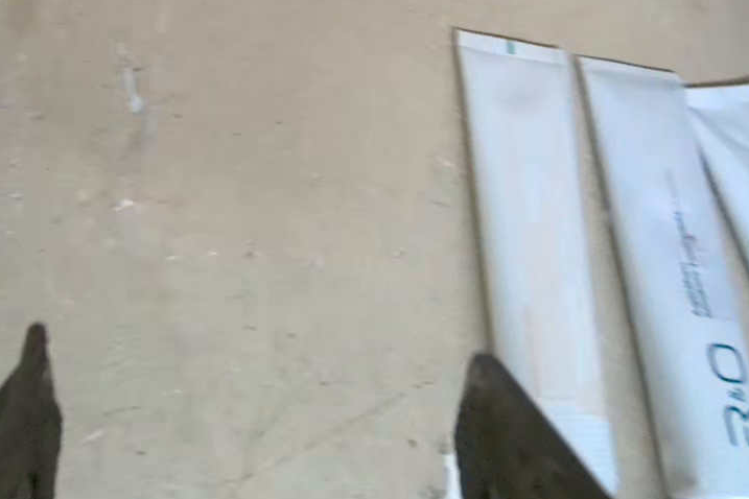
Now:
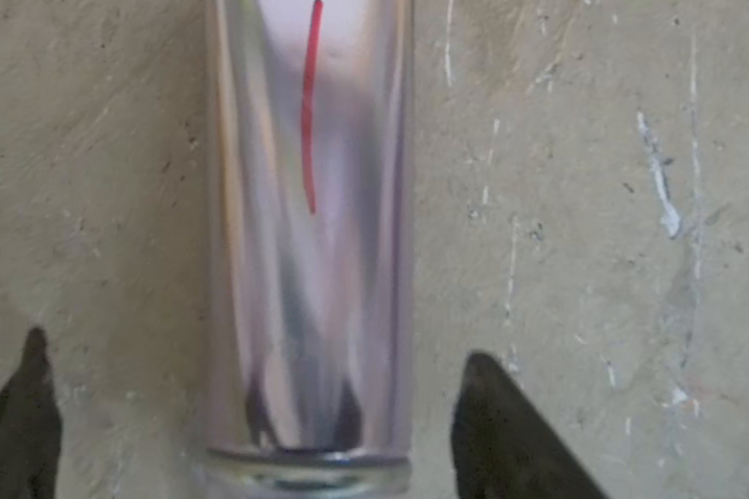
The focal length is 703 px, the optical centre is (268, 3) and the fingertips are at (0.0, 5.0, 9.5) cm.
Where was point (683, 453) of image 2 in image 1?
[125, 235]
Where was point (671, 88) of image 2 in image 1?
[145, 26]
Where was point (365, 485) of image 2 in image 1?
out of view
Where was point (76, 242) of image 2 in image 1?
out of view
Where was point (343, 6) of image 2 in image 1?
out of view
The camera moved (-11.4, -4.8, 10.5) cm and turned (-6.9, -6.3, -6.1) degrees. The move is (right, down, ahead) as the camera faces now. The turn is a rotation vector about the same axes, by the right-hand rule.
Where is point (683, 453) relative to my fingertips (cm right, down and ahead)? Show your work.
Match in image 1: (125, 235)
Lens distortion: small
Without the rotation = (125, 235) rotated by (6.9, 6.3, 6.1) degrees = (189, 130)
Parallax in x = 189 - 683 = -494 px
Pixels from centre = 189 - 268 = -79 px
Depth = (focal length * move right - pixels from centre * move ahead) / parallax = (703 * (-11.4) - (-79) * 10.5) / (-494) = (-8014.2 - (-829.5)) / (-494) = -7184.7 / (-494) = 14.5 cm
Right of the camera ≈ 8.6 cm
Down from the camera ≈ 8.7 cm
Offset = (right, down, depth) - fingertips = (8.6, 8.7, 14.5) - (0.0, 5.0, 9.5) = (8.6, 3.7, 5.0) cm
Between the fingers? no
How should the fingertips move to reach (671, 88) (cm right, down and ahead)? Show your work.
Match in image 1: (145, 26)
Lens distortion: small
Without the rotation = (145, 26) rotated by (6.9, 6.3, 6.1) degrees = (226, -68)
Parallax in x = 226 - 671 = -445 px
Pixels from centre = 226 - 268 = -42 px
Depth = (focal length * move right - pixels from centre * move ahead) / parallax = (703 * (-11.4) - (-42) * 10.5) / (-445) = (-8014.2 - (-441)) / (-445) = -7573.2 / (-445) = 17.0 cm
Right of the camera ≈ 9.8 cm
Down from the camera ≈ 1.9 cm
Offset = (right, down, depth) - fingertips = (9.8, 1.9, 17.0) - (0.0, 5.0, 9.5) = (9.8, -3.1, 7.5) cm
Between the fingers? no
